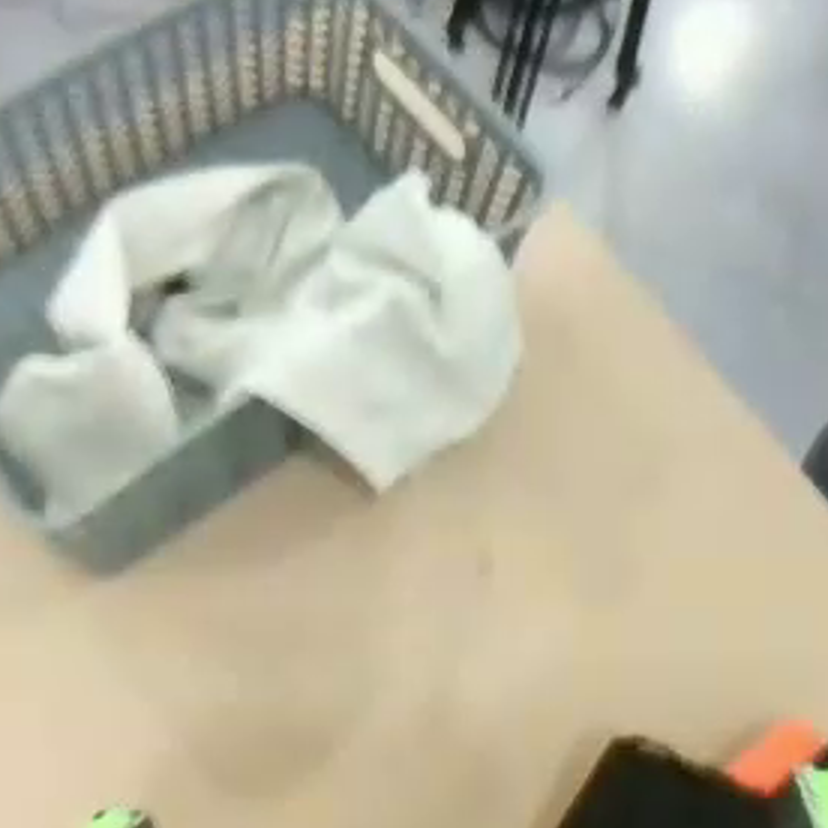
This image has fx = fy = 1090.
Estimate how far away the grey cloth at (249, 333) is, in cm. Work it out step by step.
Real size ~ 21.4 cm
Edge pixels: (60, 351), (514, 308)
Apparent size = sqrt((514 - 60)**2 + (351 - 308)**2) = 456 px
Distance = focal length * real size / apparent size = 1090 * 21.4 / 456 = 51.2 cm
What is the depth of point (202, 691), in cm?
54.0
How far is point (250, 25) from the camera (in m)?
0.56
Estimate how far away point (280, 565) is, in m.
0.57
